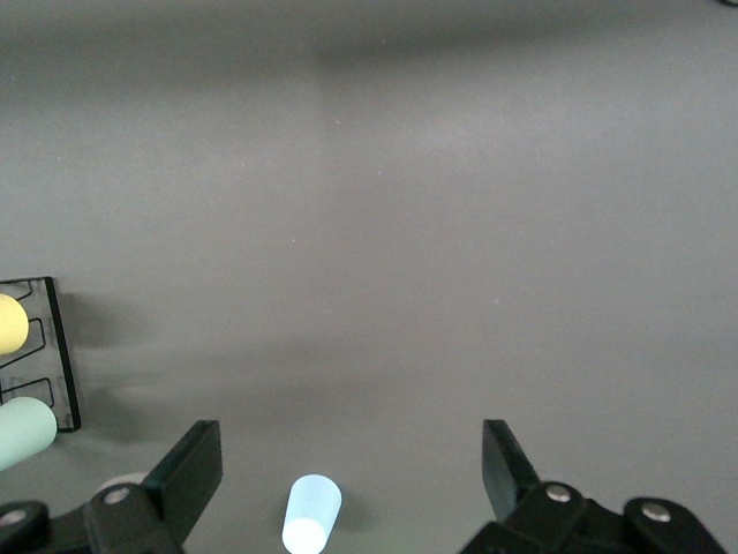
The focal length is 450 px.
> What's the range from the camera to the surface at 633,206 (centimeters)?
55.9cm.
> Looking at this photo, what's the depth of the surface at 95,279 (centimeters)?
61.1cm.
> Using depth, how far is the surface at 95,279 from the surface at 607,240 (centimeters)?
68.6cm.
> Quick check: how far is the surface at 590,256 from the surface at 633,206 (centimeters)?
8.1cm.
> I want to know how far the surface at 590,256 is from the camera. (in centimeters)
57.2cm.
